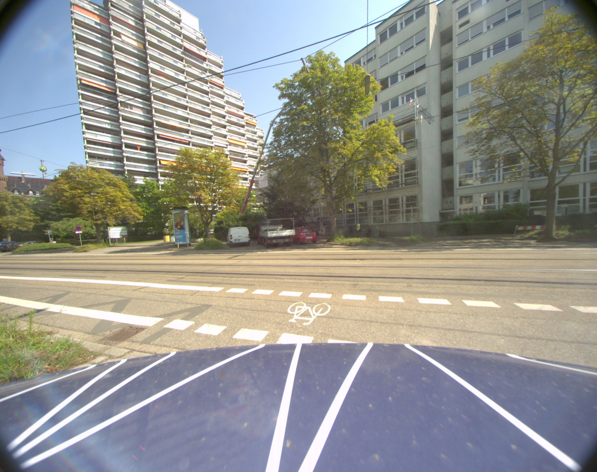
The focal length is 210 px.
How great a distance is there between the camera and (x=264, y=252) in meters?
14.7

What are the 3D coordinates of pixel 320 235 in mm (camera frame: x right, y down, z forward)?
(2651, -413, 26776)

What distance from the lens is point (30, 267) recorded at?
1248 centimetres

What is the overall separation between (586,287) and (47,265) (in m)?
23.5

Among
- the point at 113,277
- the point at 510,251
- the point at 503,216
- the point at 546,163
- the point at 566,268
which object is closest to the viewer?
the point at 566,268

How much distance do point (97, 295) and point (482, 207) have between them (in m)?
35.9

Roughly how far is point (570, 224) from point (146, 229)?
1999 inches

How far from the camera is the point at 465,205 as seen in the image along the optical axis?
86.9 feet

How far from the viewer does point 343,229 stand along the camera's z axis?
84.3ft

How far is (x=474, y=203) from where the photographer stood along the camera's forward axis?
23434 millimetres

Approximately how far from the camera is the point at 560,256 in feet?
23.9

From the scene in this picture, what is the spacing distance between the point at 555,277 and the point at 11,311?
520 inches

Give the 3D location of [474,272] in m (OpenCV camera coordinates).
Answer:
(4.78, 0.95, 5.75)

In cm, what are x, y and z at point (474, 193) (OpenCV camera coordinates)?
(1949, -496, 2336)

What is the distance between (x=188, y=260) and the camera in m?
11.9

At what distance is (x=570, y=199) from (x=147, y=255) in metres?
37.9

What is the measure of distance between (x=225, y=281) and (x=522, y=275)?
8.16 meters

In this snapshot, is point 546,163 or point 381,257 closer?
point 381,257

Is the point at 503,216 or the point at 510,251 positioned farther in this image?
the point at 503,216

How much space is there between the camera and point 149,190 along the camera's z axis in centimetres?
3784

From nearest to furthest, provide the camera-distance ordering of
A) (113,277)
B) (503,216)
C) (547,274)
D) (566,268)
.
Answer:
(547,274)
(566,268)
(113,277)
(503,216)

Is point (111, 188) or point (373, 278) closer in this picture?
point (373, 278)

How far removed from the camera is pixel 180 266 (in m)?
9.90
